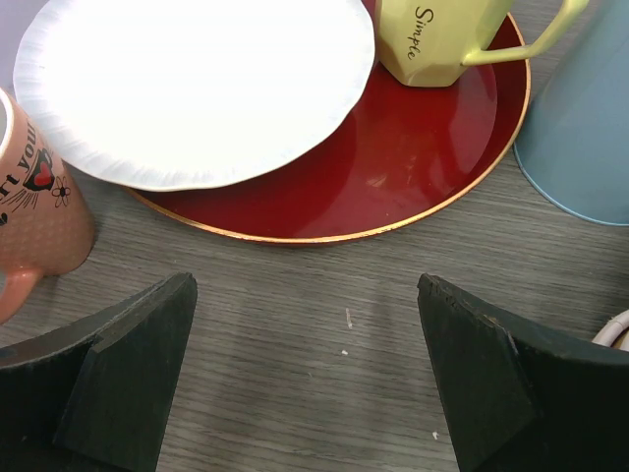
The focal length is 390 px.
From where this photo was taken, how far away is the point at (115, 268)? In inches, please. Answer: About 8.3 inches.
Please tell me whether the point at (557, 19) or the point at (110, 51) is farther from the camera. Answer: The point at (110, 51).
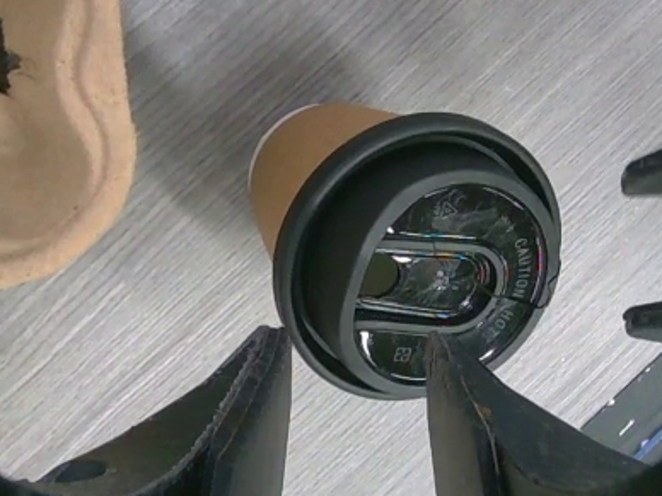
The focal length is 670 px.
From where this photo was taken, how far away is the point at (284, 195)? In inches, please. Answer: About 8.0 inches.
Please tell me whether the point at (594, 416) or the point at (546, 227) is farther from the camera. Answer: The point at (594, 416).
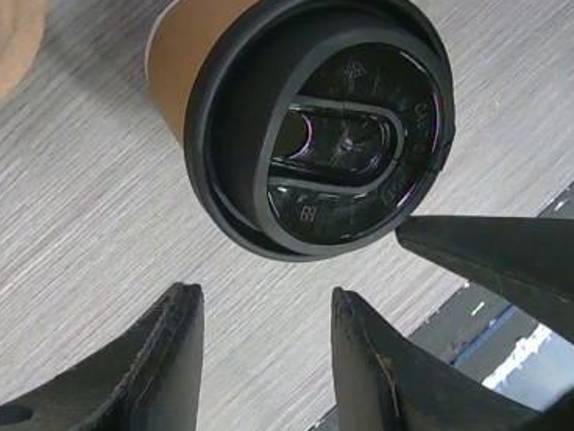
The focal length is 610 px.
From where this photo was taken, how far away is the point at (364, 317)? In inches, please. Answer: About 4.6 inches.
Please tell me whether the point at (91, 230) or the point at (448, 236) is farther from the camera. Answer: The point at (91, 230).
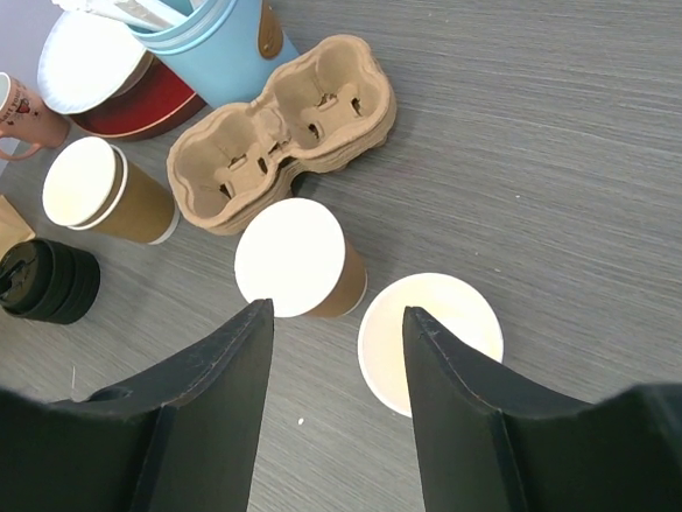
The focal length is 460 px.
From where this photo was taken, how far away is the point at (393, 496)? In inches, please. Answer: About 13.5 inches.
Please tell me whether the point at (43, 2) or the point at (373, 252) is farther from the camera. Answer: The point at (43, 2).
